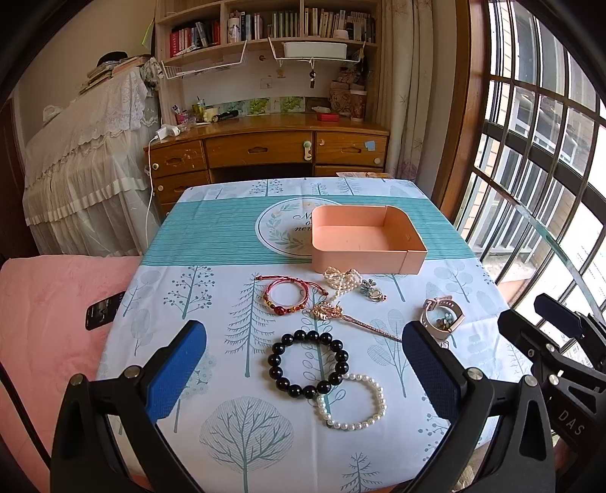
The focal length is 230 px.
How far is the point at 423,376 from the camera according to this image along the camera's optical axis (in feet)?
0.267

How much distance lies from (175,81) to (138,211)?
0.829 metres

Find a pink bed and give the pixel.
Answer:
[46, 322]

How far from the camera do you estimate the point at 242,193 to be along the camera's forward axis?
55.6 centimetres

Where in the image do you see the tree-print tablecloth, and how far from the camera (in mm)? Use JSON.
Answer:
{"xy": [212, 288], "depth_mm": 332}

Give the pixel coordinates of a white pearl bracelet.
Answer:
(352,402)

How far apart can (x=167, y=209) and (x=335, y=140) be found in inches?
36.99

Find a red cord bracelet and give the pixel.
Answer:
(286, 296)

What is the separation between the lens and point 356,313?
0.983ft

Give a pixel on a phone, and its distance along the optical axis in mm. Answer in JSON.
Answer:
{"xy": [103, 306], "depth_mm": 443}

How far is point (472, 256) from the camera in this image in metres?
0.377

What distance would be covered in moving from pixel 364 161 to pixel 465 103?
1.790 feet

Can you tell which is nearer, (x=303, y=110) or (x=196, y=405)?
(x=196, y=405)

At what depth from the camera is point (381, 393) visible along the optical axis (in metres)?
0.214

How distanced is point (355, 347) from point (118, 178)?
4.136 ft

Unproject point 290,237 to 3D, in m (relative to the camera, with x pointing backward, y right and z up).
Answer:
(-0.420, -0.019, 0.035)

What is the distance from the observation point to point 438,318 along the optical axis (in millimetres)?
284

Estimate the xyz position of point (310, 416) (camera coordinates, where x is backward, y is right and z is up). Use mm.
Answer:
(-202, 10, -166)

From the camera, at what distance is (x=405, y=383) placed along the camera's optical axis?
22.2 cm

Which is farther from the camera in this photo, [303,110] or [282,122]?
[303,110]

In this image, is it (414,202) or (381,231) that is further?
(414,202)

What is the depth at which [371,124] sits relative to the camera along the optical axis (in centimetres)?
98.5

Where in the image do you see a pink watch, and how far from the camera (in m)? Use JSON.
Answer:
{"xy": [441, 317], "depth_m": 0.286}
